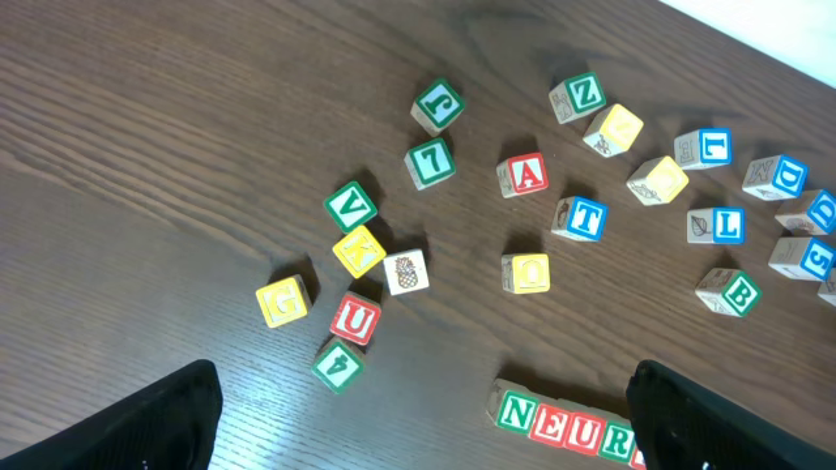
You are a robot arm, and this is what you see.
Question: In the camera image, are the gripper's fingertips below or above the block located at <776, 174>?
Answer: Below

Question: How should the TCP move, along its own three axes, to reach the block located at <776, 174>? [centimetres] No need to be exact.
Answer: Right by 31 cm, down by 4 cm, forward by 28 cm

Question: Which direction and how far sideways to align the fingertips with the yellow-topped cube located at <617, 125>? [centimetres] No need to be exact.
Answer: Right by 16 cm

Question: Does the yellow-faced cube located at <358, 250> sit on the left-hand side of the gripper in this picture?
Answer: Yes

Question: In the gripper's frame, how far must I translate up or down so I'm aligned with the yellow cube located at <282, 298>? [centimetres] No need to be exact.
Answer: Down by 11 cm

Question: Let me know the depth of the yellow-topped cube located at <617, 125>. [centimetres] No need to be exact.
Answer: 35 cm

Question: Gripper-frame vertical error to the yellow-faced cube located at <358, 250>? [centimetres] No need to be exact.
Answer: Down by 8 cm

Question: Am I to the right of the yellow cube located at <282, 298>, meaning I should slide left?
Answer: Yes

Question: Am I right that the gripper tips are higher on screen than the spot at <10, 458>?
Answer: Yes

